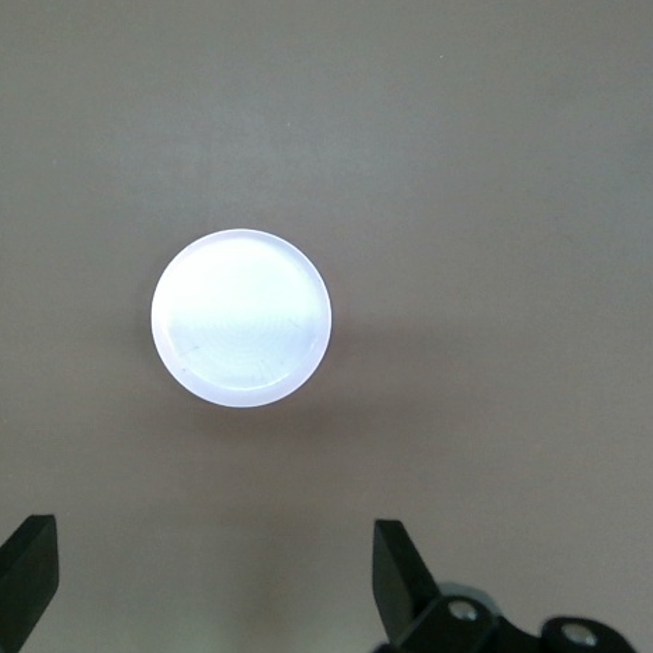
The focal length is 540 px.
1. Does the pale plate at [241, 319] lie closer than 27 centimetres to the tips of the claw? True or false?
false
